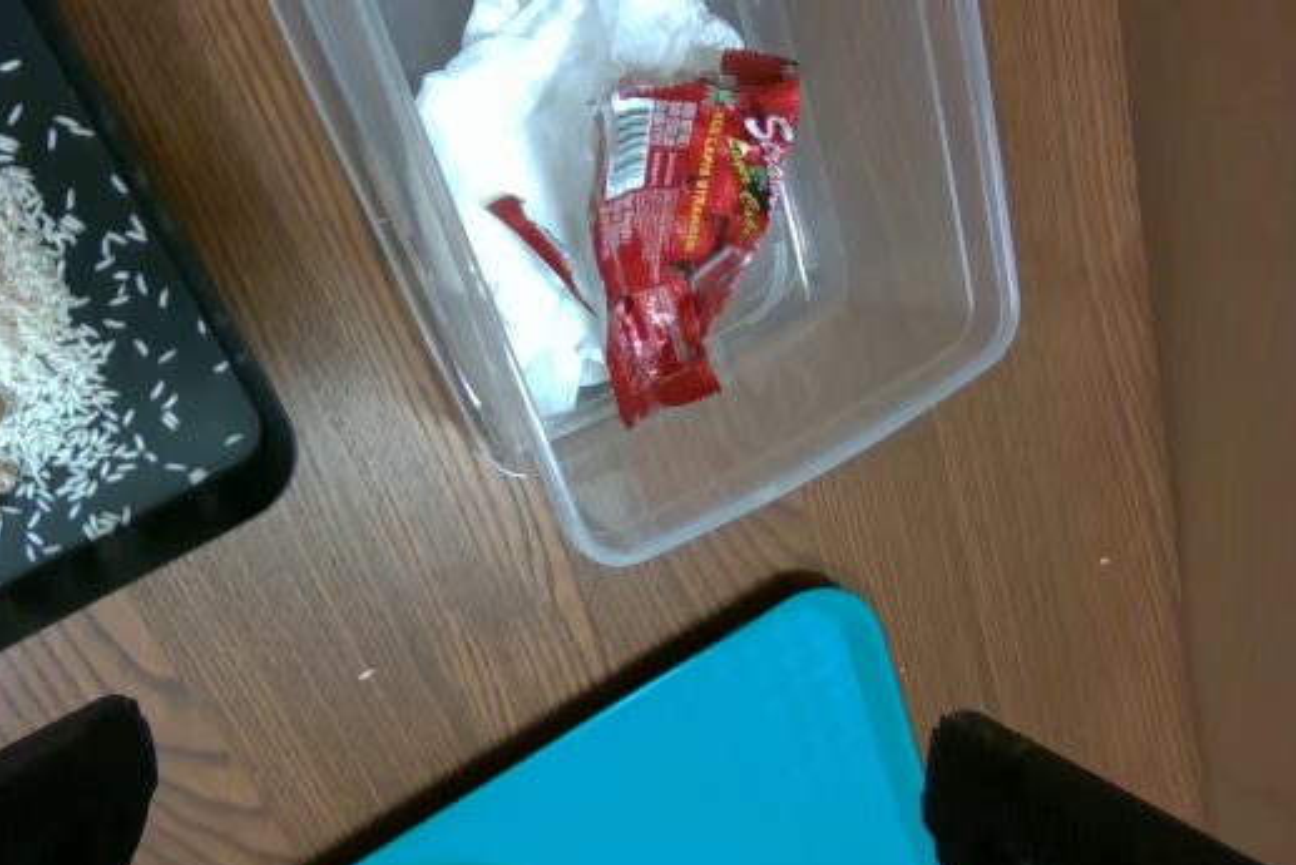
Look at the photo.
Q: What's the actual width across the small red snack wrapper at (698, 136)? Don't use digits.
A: Six centimetres
